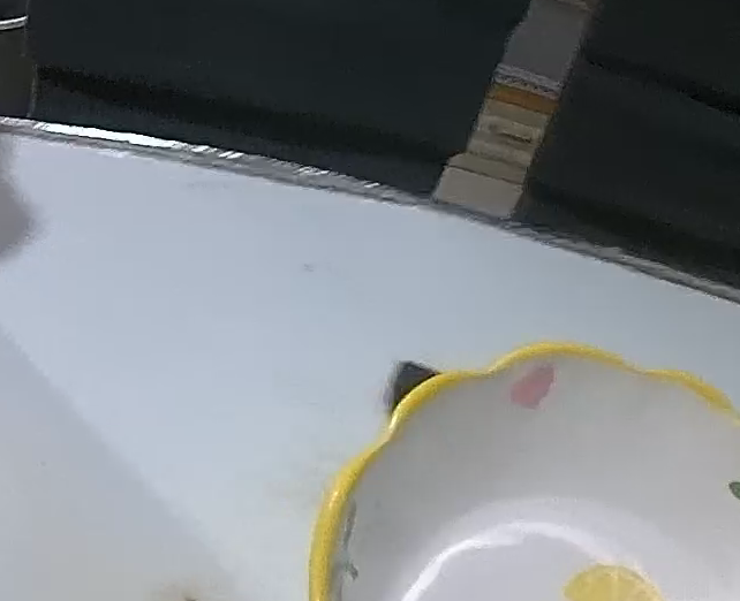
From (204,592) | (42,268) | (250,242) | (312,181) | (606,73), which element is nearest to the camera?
(204,592)

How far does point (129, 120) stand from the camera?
0.726 meters

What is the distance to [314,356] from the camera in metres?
0.274

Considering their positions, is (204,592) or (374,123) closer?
(204,592)

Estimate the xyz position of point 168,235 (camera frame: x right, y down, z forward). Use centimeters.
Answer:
(-7.1, -2.4, 30.2)

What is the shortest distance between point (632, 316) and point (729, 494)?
151mm

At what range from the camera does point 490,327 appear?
31.1cm

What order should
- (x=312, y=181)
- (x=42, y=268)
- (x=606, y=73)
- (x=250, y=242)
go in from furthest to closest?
(x=606, y=73) → (x=312, y=181) → (x=250, y=242) → (x=42, y=268)

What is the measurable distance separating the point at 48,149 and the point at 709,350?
282 mm

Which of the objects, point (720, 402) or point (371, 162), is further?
point (371, 162)

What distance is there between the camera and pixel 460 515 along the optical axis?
0.196 meters

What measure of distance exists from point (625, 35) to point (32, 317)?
0.553m

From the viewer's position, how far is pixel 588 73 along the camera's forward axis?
677 mm

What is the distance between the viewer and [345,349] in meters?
0.280

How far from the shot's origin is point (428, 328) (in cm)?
30.1

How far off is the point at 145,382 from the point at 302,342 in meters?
0.055

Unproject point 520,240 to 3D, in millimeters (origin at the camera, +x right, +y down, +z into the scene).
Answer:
(64, -27, 367)

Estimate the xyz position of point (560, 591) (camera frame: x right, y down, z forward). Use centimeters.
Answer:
(4.6, 6.8, 19.4)

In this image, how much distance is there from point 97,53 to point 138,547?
0.577 metres

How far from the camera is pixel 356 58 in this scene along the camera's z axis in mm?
681

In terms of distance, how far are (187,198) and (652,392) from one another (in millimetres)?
192

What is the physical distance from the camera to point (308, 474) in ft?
0.771
